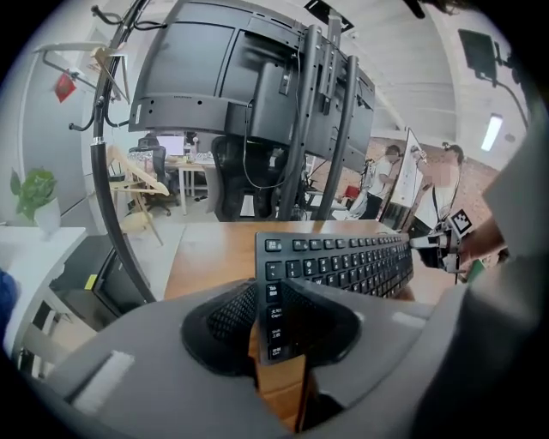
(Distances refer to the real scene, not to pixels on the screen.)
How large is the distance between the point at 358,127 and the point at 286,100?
49.6 centimetres

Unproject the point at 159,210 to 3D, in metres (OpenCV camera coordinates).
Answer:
(-1.967, -0.136, 1.829)

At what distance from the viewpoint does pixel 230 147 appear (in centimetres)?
74.4

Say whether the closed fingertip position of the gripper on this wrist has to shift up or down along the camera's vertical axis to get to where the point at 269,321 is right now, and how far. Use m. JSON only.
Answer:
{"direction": "down", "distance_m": 0.036}

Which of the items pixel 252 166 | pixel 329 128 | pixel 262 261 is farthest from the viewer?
pixel 252 166

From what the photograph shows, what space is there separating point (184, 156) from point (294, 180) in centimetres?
275.8

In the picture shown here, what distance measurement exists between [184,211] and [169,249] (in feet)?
2.654

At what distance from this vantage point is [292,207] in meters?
0.458

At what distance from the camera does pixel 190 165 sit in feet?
5.593

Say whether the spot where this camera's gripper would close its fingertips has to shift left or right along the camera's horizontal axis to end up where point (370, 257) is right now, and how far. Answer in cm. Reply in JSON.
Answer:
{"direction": "right", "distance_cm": 12.0}

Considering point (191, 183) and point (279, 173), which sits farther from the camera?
point (191, 183)

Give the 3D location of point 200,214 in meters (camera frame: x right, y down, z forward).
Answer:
(-1.197, -0.059, 1.989)

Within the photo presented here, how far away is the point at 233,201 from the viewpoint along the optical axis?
91.8 cm

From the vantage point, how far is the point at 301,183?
1.118m

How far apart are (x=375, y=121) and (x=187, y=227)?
4.668 meters

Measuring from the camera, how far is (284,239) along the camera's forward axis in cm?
11.9

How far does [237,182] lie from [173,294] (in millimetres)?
800

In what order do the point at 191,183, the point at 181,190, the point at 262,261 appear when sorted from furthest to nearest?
the point at 191,183, the point at 181,190, the point at 262,261

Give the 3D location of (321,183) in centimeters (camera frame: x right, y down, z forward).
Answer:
(143.7, -101.9, 362.5)

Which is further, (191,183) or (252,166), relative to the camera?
(191,183)

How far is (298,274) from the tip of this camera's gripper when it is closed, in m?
0.017

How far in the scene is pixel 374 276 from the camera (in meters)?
0.136

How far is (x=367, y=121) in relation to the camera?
0.570m

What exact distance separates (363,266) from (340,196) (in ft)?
13.890

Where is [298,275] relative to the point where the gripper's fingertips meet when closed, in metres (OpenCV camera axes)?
(0.015, -0.001, 0.002)

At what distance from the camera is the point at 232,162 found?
79.9 centimetres

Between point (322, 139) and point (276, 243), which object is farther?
point (322, 139)
